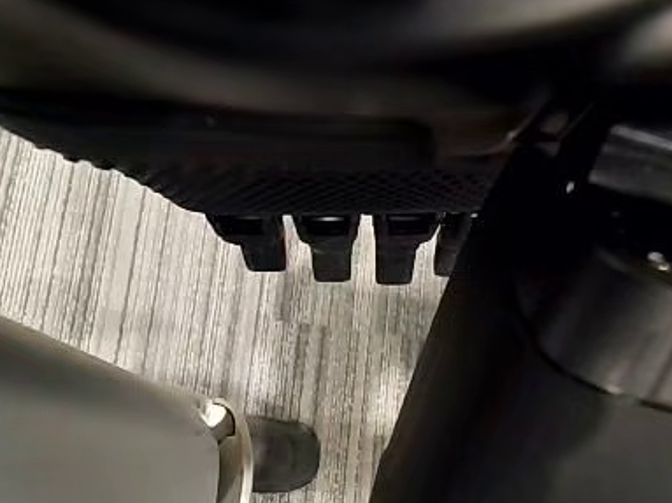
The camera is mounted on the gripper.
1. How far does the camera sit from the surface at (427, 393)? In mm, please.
67 millimetres
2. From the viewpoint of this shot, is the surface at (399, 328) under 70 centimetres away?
yes
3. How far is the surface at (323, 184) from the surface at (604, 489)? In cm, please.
5.4 centimetres
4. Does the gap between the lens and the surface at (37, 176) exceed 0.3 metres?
yes
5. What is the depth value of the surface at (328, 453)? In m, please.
0.473 metres
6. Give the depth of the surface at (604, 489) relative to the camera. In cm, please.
5.9 centimetres
